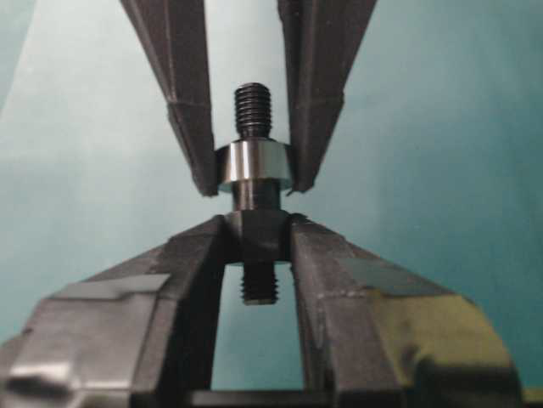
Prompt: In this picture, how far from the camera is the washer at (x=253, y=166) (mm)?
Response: 159

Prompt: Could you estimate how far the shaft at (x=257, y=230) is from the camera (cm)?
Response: 15.6

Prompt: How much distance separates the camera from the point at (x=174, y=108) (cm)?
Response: 12.7

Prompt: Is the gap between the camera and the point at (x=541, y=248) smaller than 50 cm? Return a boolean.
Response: True

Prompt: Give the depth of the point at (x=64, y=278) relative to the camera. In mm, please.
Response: 245

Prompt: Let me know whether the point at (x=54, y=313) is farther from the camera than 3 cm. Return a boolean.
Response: True

